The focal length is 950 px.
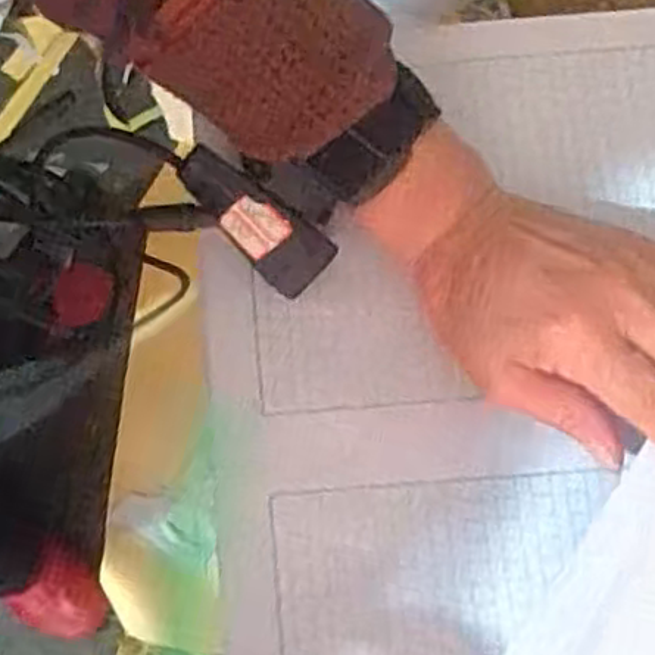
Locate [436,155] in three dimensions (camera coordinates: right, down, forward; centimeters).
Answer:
(4.0, -6.4, 35.4)

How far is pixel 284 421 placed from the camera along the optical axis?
15.50 inches

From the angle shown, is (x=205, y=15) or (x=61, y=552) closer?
(x=205, y=15)

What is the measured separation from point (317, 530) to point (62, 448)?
94.3 cm

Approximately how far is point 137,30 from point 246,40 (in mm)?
37

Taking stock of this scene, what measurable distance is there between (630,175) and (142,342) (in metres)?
0.94

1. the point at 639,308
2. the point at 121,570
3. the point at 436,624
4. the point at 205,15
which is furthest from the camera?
the point at 121,570

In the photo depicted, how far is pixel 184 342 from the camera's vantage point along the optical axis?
1.27m

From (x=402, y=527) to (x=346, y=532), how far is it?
0.02 metres

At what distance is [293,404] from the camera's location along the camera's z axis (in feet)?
1.29

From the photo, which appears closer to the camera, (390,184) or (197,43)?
(197,43)

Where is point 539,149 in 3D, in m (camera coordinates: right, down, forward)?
(0.092, -0.078, 0.415)

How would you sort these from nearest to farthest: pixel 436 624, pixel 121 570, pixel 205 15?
pixel 205 15, pixel 436 624, pixel 121 570

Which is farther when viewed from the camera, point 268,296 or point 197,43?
point 268,296

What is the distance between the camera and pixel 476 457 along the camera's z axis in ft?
1.28

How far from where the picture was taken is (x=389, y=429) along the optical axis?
0.39m

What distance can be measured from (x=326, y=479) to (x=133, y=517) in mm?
920

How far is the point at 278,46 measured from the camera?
309mm

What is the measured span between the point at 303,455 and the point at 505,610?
0.313 ft

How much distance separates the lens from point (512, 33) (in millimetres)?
420

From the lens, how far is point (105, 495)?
49.60 inches

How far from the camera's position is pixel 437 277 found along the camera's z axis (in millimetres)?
366

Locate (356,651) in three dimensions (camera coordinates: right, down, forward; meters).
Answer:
(0.010, 0.122, 0.379)
